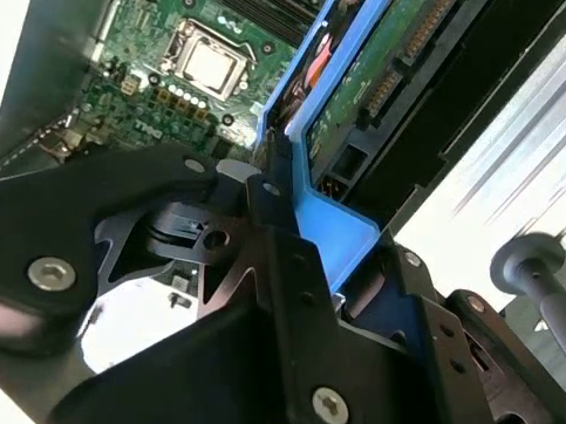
Operator: Which has the lower depth value, the blue rail at (332, 228) or the point at (237, 259)?
[A] the blue rail at (332, 228)
[B] the point at (237, 259)
Robot: [B] the point at (237, 259)
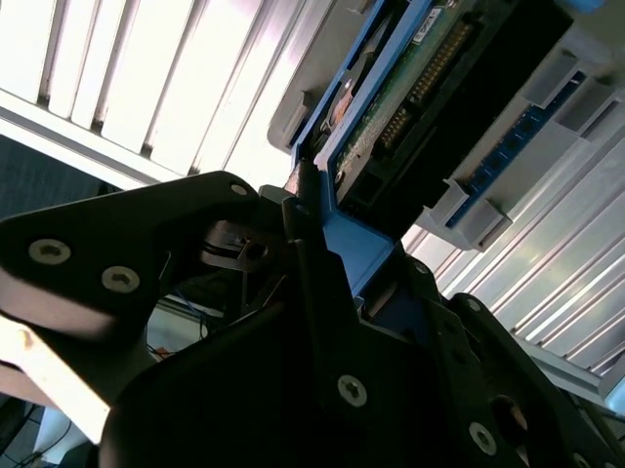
Operator: Which has the lower depth value, the point at (555, 73) or the green circuit board at (404, 113)?
[A] the green circuit board at (404, 113)
[B] the point at (555, 73)
Robot: [A] the green circuit board at (404, 113)
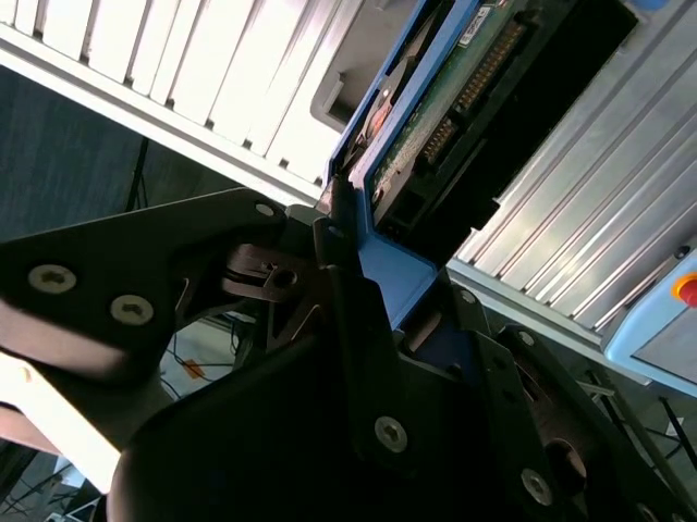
Operator: Which has the lower depth value, the point at (134, 151) or the disk at (447, 98)?
[A] the disk at (447, 98)
[B] the point at (134, 151)
Robot: [A] the disk at (447, 98)
